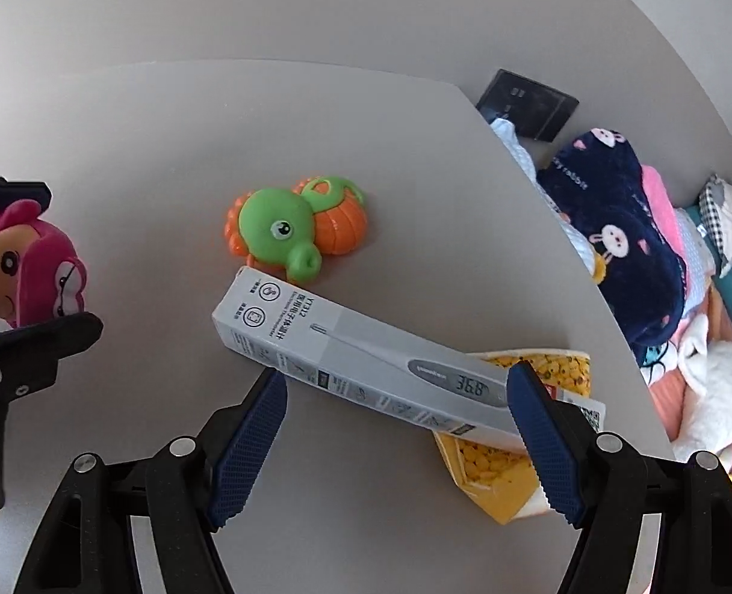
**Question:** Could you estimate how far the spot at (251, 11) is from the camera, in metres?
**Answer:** 0.220 m

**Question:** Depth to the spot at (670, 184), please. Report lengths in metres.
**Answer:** 0.821 m

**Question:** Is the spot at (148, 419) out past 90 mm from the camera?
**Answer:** yes

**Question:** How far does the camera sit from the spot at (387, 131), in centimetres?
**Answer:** 26.1 cm

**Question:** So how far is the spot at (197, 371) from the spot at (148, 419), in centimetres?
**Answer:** 3.0 cm

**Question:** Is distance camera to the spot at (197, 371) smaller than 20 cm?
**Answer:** yes

